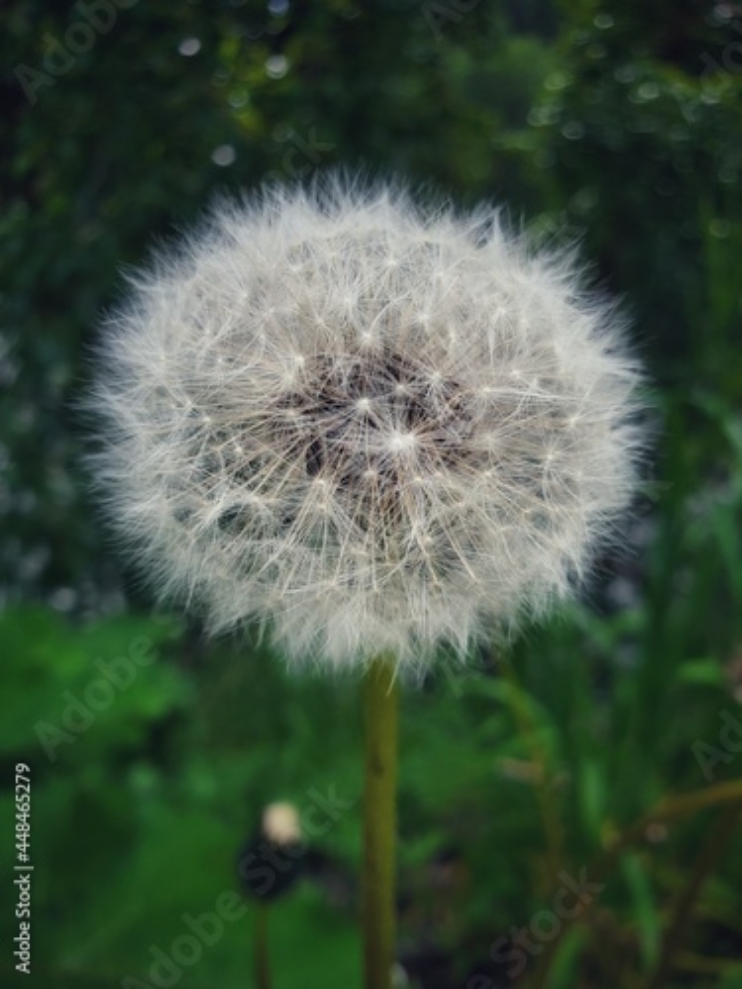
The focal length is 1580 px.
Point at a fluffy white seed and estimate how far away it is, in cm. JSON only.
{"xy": [363, 424], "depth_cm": 13.4}
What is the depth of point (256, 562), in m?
0.14
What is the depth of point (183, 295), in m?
0.15
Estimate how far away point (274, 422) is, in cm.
13.7
